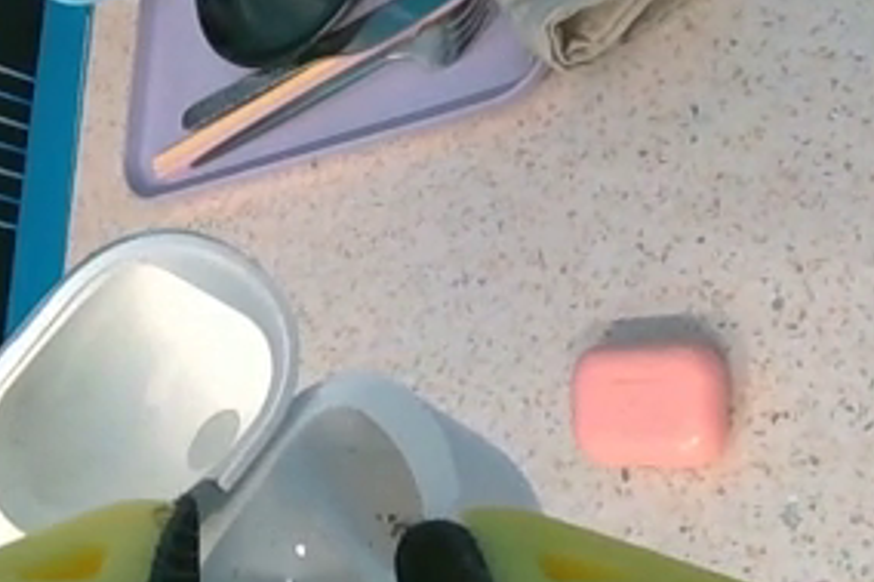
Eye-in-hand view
the closed pink case located at 653,401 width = 2 inches
estimated depth of the closed pink case located at 653,401 = 17 inches
the open case located at 349,525 camera depth = 4 inches
